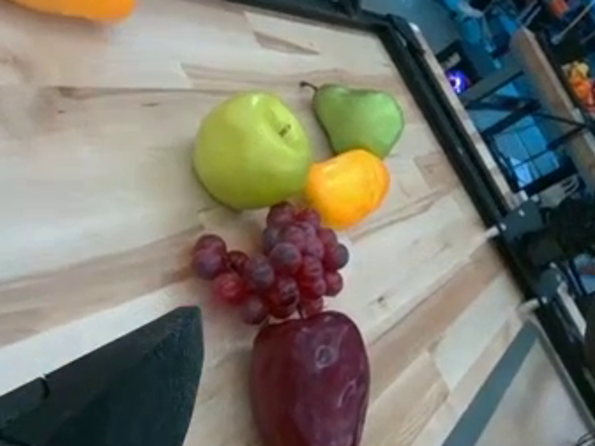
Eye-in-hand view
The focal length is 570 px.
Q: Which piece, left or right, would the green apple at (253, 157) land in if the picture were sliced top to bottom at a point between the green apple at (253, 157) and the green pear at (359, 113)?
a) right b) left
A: b
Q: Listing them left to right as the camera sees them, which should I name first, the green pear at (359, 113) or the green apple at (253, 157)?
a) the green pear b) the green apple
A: b
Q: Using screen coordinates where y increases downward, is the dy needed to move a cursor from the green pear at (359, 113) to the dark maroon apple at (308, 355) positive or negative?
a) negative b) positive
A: b
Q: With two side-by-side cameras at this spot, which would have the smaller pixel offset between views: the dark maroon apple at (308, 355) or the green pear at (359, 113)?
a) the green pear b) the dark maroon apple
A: a
